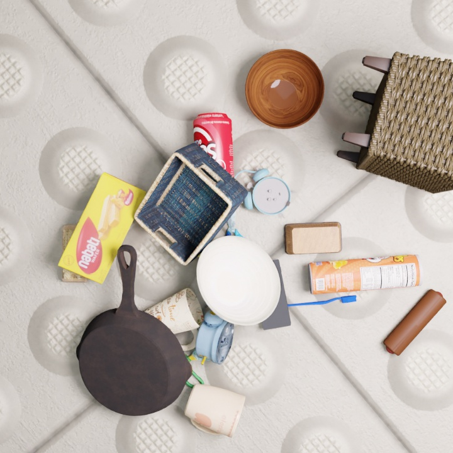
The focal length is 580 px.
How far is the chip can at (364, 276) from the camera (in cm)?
112.0
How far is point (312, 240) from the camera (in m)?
1.090
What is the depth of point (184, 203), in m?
1.038
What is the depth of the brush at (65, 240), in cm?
114.8
